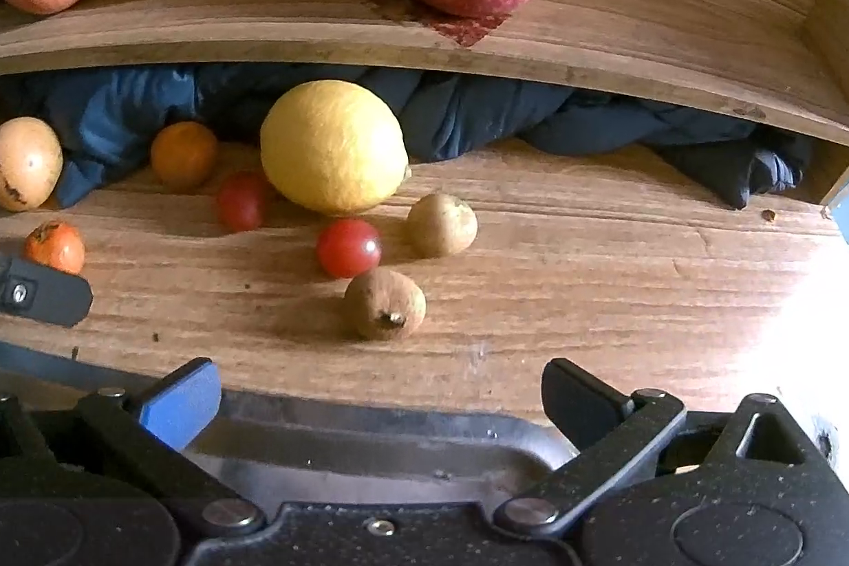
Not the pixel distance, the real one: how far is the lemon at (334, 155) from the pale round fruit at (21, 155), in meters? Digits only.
0.151
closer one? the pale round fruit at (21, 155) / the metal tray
metal tray
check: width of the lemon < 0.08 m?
Yes.
